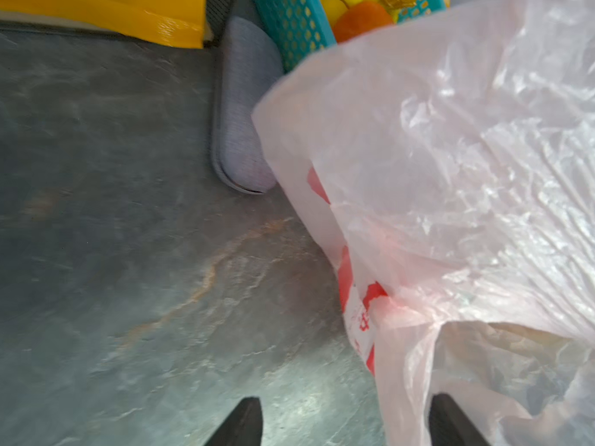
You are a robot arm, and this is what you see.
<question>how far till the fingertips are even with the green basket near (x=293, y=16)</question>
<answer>Something like 27.0cm.</answer>
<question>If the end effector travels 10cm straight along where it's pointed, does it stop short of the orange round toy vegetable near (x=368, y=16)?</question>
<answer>yep</answer>
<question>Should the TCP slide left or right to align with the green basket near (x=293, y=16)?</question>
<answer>It's left for the green basket near (x=293, y=16).</answer>
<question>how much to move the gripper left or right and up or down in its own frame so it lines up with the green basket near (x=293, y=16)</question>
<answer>Move 3.9cm left and 14.7cm up.</answer>
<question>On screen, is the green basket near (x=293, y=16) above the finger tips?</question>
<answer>Yep.</answer>
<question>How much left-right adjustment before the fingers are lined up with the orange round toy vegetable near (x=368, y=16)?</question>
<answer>Close to 3.2cm right.</answer>
